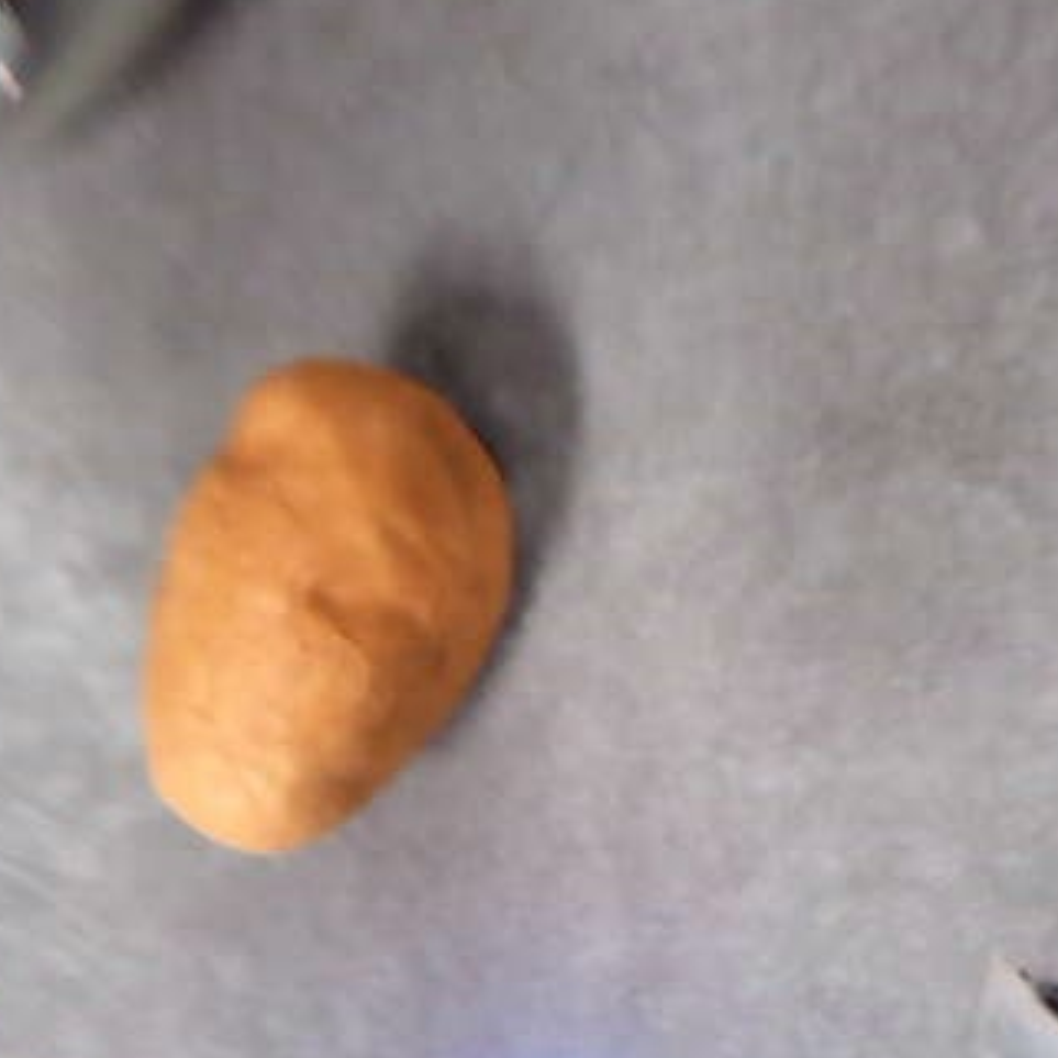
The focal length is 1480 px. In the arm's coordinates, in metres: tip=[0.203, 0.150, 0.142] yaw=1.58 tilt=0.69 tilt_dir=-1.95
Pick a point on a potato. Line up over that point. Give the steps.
Potato: pixel (334, 585)
Going straight down, the gripper lands at: (1001, 796)
Gap right in the picture ≈ -0.097 m
Gap up in the picture ≈ 0.031 m
Picture right, in the arm's axes = (cos(yaw), sin(yaw)) = (cos(1.58), sin(1.58)) = (-0.009, 1.000)
Picture up, in the arm's axes = (-sin(yaw), cos(yaw)) = (-1.000, -0.009)
Move = gap right × picture right + gap up × picture up = -0.097 × (-0.009, 1.000) + 0.031 × (-1.000, -0.009) = (-0.030, -0.097) m
Goal = tip + move = (0.203, 0.150) + (-0.030, -0.097) = (0.173, 0.053) m
Distance to move = √((-0.030)² + (-0.097)²) = 0.102 m
Already lined up (within 0.02 m)? 0.102 ≥ 0.02, so no
